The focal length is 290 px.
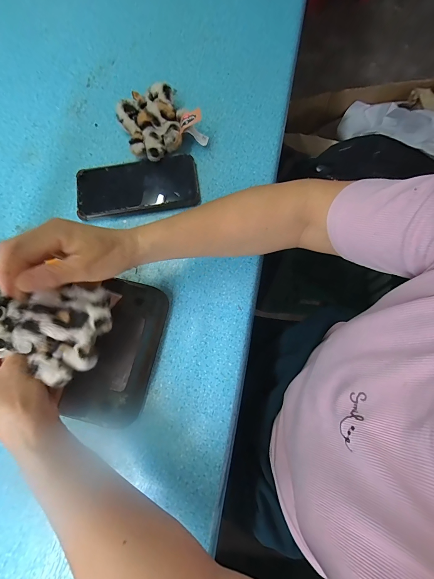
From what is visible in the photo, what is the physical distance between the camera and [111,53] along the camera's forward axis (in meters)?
0.49

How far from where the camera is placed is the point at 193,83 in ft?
1.53

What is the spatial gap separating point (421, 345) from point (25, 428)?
0.30 m

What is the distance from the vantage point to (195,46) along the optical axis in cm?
49.3

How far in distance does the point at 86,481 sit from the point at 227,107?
498 mm

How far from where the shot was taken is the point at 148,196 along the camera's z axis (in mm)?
399

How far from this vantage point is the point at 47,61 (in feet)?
1.62

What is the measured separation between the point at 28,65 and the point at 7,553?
68.1 cm

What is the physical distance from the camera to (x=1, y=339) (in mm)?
237

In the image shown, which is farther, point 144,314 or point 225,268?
point 225,268

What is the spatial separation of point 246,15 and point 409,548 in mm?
695

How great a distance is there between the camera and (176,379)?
0.34m

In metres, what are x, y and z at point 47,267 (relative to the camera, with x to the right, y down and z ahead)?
(-0.139, -0.018, 0.237)

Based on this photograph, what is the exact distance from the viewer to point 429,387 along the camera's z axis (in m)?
0.18

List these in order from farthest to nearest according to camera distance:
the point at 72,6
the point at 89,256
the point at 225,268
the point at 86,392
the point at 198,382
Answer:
the point at 72,6
the point at 225,268
the point at 198,382
the point at 86,392
the point at 89,256

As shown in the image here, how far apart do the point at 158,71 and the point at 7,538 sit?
2.143 ft

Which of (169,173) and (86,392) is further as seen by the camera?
(169,173)

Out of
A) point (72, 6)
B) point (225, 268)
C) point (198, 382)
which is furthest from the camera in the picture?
point (72, 6)

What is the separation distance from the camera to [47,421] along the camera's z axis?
0.24m

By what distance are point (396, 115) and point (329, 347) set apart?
0.80 meters

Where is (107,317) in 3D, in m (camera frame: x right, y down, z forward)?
(-0.101, 0.026, 0.265)

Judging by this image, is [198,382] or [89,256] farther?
[198,382]

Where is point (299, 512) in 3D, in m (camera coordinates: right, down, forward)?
(0.074, 0.201, 0.254)
